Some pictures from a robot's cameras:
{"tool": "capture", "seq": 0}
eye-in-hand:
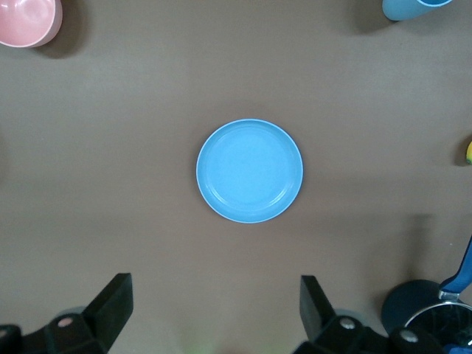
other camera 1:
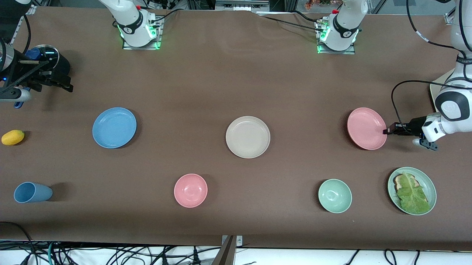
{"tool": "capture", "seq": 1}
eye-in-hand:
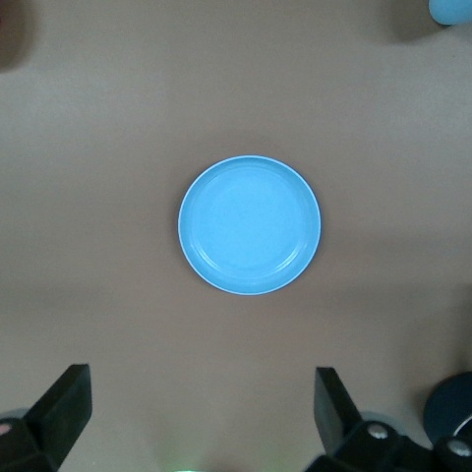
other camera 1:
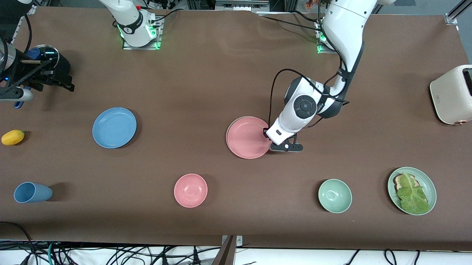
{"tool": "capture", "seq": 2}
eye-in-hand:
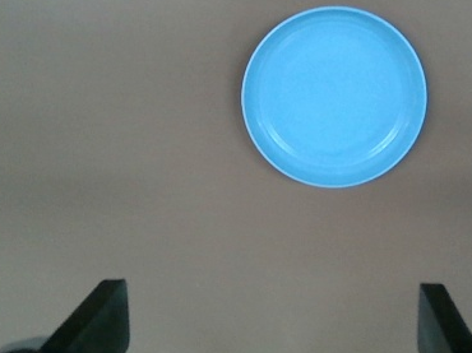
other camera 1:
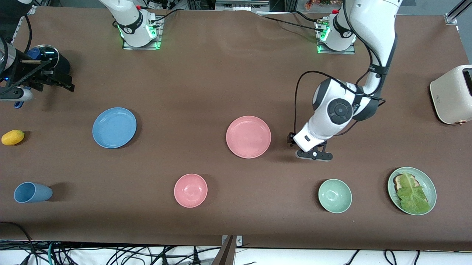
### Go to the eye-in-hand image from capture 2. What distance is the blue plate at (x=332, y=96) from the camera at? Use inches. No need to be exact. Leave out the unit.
21

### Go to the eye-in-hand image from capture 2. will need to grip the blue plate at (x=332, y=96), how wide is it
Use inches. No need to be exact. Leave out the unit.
8

